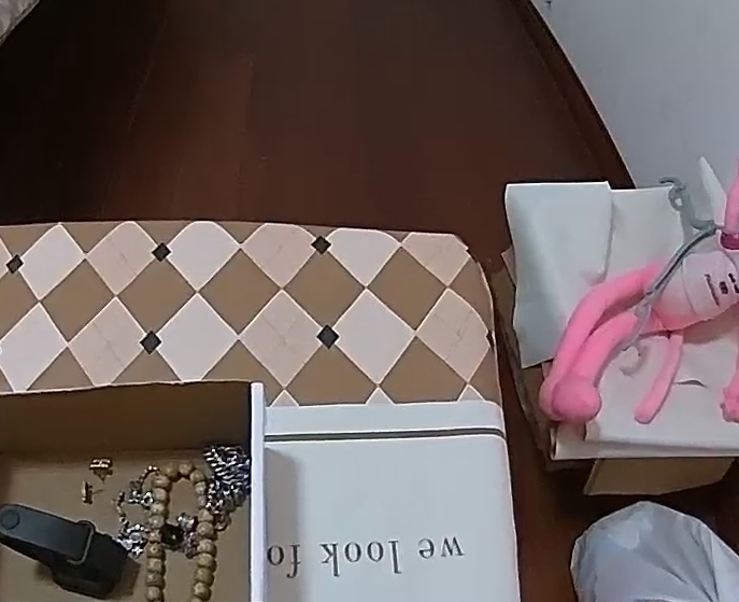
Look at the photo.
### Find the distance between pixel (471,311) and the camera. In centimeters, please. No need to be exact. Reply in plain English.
Pixel (471,311) has a depth from the camera of 48 cm.

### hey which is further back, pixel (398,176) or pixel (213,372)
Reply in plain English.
When pixel (398,176) and pixel (213,372) are compared by camera distance, the farther is pixel (398,176).

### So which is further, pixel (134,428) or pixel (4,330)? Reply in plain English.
Ranking pixel (134,428) and pixel (4,330) by depth, the farther comes out as pixel (4,330).

